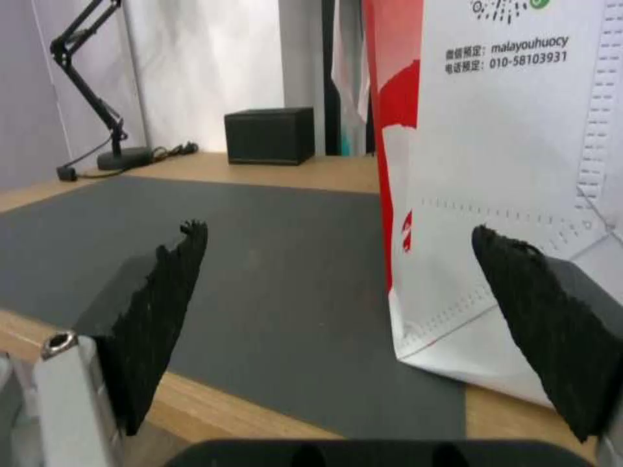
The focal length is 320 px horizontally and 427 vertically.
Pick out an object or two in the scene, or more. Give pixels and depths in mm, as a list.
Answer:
- black box [269, 135]: 774 mm

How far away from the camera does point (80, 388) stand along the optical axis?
6.1 cm

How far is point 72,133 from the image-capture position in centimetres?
118.9

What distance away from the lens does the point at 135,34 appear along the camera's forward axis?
100.9 centimetres

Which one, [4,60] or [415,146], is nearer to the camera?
[415,146]

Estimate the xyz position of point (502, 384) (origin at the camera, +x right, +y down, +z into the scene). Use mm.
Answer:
(126, 77, 209)

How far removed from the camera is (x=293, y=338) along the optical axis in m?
0.276

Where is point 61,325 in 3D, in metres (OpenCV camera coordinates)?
(-0.253, 0.071, 0.313)

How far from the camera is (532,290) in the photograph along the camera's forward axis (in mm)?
93

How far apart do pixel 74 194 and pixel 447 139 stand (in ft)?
2.527

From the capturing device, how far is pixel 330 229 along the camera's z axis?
45.2cm

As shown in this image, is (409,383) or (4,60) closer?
(409,383)

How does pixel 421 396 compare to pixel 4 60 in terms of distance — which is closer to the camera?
pixel 421 396

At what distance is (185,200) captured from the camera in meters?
0.599

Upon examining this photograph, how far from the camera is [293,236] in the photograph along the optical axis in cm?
44.0

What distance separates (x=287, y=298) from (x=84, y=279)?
26.2cm

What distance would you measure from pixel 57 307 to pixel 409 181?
1.232ft

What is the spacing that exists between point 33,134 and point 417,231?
4.499 feet
